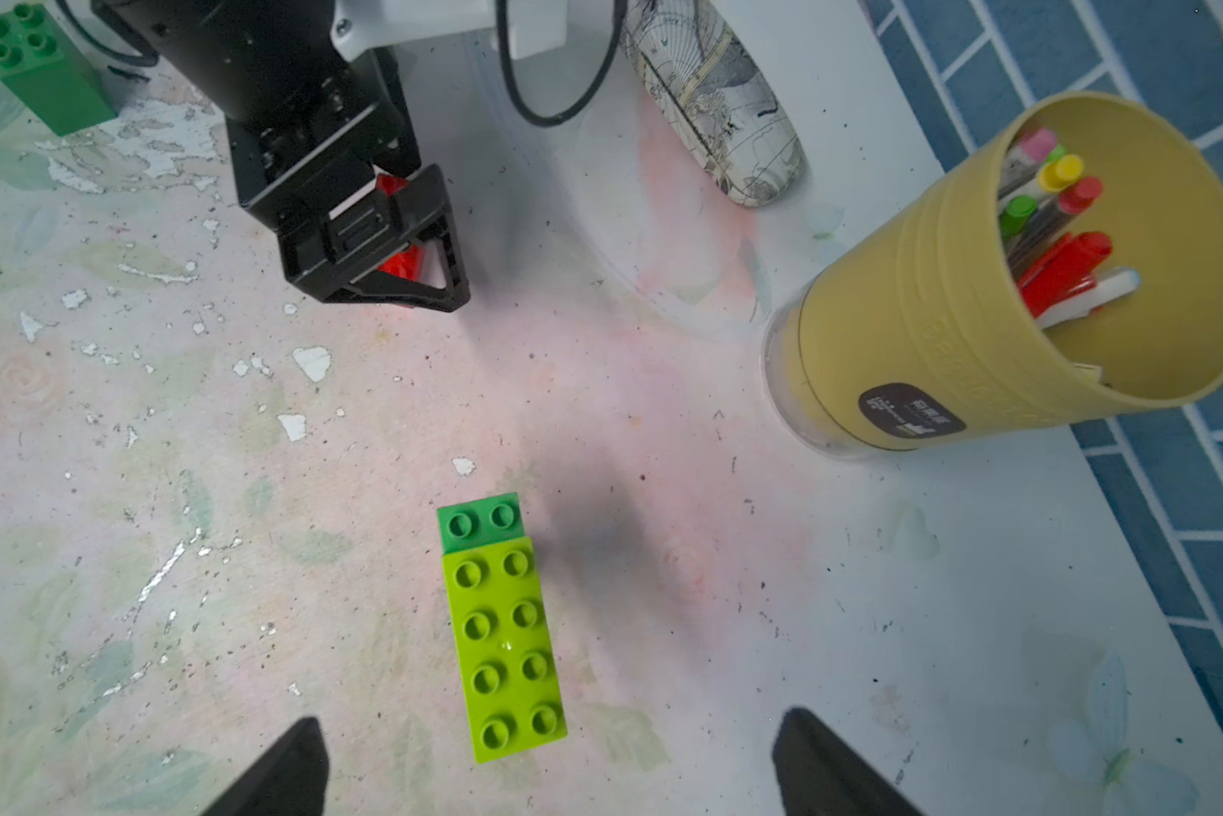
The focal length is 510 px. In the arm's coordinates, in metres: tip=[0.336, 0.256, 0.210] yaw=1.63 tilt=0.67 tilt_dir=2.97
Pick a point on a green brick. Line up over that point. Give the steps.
Green brick: pixel (43, 66)
Spot straight below the gripper: (500, 647)
Offset right in the picture ≈ -0.228 m
Offset up in the picture ≈ 0.250 m
Picture right, in the arm's axes = (cos(yaw), sin(yaw)) = (cos(1.63), sin(1.63)) = (-0.059, 0.998)
Picture up, in the arm's axes = (-sin(yaw), cos(yaw)) = (-0.998, -0.059)
Move = offset right · picture right + offset up · picture up = -0.228 · (-0.059, 0.998) + 0.250 · (-0.998, -0.059) = (-0.236, -0.242) m
Goal = tip + move = (0.336, 0.256) + (-0.236, -0.242) = (0.100, 0.014) m
Distance to move = √((-0.236)² + (-0.242)²) = 0.338 m
Lined up to begin with (within 0.02 m)? 0.338 ≥ 0.02, so no
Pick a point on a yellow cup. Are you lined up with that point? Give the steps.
Yellow cup: pixel (907, 355)
Spot straight below the gripper: (500, 647)
Offset right in the picture ≈ 0.177 m
Offset up in the picture ≈ 0.110 m
Picture right, in the arm's axes = (cos(yaw), sin(yaw)) = (cos(1.63), sin(1.63)) = (-0.059, 0.998)
Picture up, in the arm's axes = (-sin(yaw), cos(yaw)) = (-0.998, -0.059)
Move = offset right · picture right + offset up · picture up = 0.177 · (-0.059, 0.998) + 0.110 · (-0.998, -0.059) = (-0.120, 0.170) m
Goal = tip + move = (0.336, 0.256) + (-0.120, 0.170) = (0.216, 0.426) m
Distance to move = √((-0.120)² + 0.170²) = 0.208 m
Lined up (within 0.02 m)? 0.208 ≥ 0.02, so no
